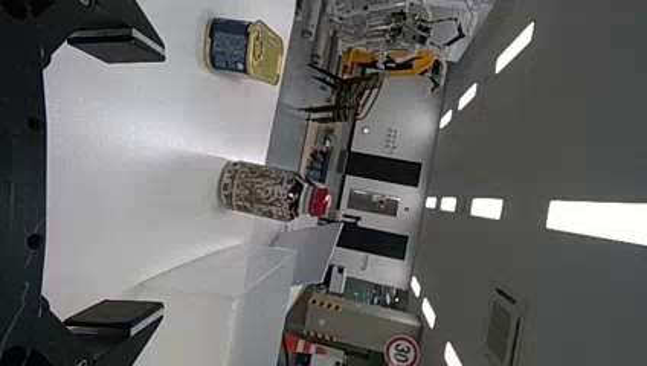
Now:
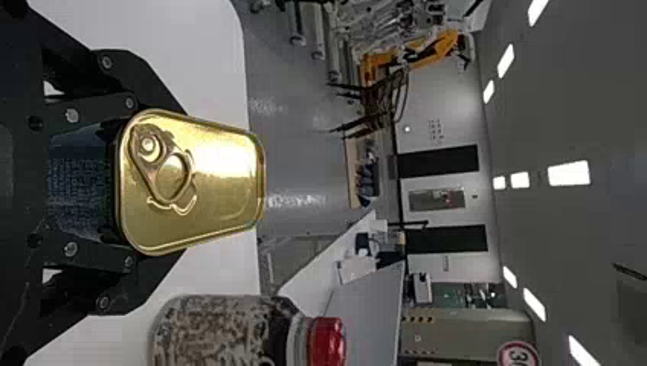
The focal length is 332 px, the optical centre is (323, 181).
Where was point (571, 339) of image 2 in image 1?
[448, 344]
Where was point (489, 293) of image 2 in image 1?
[394, 297]
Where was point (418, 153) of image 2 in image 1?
[369, 156]
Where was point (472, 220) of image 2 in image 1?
[398, 229]
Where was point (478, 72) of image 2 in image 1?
[442, 98]
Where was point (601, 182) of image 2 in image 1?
[508, 220]
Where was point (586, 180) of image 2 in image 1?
[498, 216]
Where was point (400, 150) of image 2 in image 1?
[354, 148]
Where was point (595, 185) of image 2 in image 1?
[504, 222]
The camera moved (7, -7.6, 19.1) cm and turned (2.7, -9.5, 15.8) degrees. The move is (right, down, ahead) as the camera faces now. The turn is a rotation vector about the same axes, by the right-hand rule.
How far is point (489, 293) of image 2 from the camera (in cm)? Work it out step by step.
In image 1: (394, 297)
Lens distortion: small
With the camera's turn undone = (394, 297) rotated by (-2.7, 9.5, -15.8) degrees = (490, 289)
Disparity in y = 289 − 293 = -4 px, too small to triangulate
Depth by eye ≈ 909.5 cm
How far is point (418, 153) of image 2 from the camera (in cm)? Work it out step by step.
In image 1: (369, 156)
Lens distortion: small
With the camera's turn undone = (369, 156) rotated by (-2.7, 9.5, -15.8) degrees = (419, 151)
Disparity in y = 151 − 153 = -2 px, too small to triangulate
Depth by eye ≈ 947.6 cm
